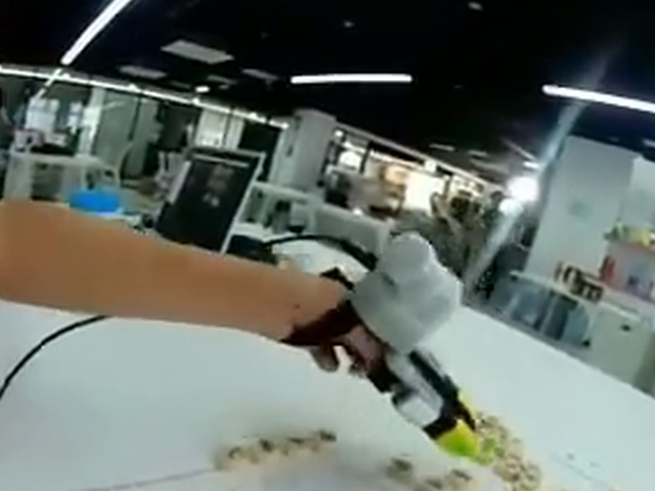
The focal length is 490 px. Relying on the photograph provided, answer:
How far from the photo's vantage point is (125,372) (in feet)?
1.63

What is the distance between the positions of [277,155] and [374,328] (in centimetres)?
532.9

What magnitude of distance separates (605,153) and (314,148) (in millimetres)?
3102

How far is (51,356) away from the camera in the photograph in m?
0.49

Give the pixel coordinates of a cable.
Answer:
(17, 367)

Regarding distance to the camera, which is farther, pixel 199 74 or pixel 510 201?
pixel 199 74

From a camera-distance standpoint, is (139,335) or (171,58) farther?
(171,58)

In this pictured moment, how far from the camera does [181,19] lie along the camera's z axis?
4.61 metres

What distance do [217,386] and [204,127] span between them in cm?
557.7

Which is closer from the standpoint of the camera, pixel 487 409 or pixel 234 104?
pixel 487 409

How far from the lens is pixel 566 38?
321.1 cm

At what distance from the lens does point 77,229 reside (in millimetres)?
353

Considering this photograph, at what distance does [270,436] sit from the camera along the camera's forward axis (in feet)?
1.44

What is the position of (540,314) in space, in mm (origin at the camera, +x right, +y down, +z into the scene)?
(1850, 553, 3895)

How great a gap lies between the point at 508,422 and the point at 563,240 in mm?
4273

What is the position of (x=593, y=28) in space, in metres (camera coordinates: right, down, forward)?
(1.836, -1.715, 2.926)

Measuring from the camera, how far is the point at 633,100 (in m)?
3.52

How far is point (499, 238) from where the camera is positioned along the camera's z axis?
15.445 ft
